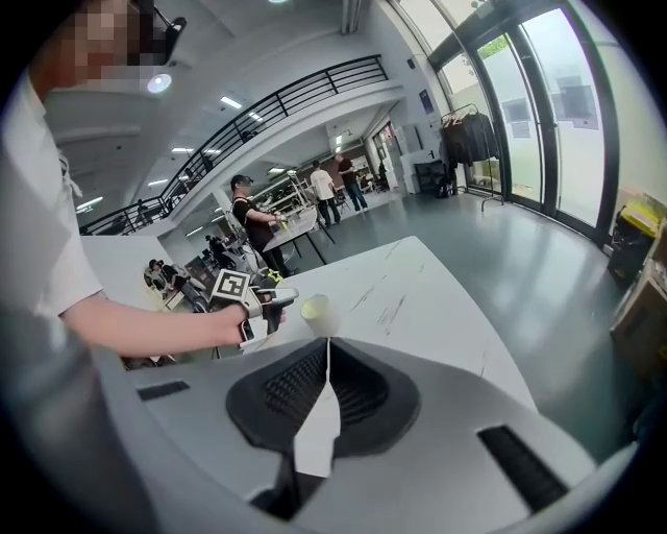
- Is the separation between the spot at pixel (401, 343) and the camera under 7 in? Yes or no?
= no
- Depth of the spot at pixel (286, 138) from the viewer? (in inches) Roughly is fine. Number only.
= 116
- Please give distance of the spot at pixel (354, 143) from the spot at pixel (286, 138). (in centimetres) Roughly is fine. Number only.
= 295
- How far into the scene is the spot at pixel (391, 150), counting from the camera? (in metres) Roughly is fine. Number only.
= 3.67
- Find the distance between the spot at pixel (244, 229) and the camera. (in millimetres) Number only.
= 1815
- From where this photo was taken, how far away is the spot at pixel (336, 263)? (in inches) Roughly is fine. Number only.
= 29
